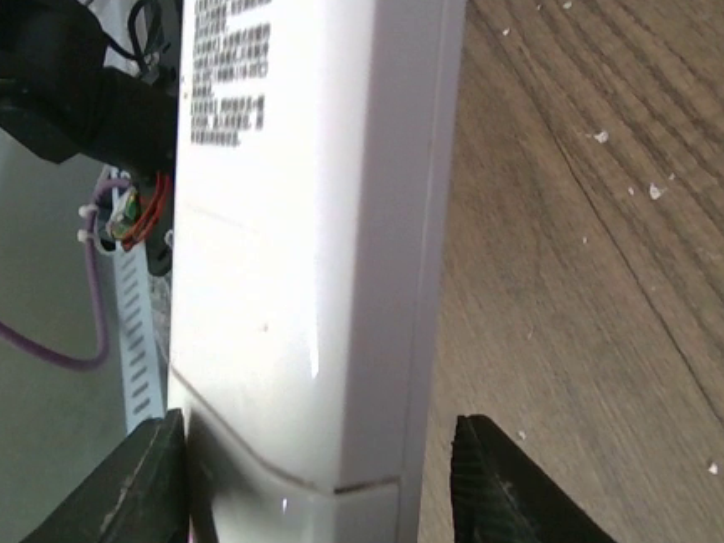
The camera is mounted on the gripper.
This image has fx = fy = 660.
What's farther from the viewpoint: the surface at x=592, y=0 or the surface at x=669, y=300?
The surface at x=592, y=0

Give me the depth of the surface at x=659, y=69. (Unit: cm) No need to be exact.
About 25 cm

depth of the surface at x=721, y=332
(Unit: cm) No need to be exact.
About 22 cm

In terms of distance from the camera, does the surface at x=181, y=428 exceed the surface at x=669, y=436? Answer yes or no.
No

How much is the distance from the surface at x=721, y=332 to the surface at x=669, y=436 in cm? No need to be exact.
About 4 cm

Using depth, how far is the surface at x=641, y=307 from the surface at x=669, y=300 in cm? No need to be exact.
About 1 cm

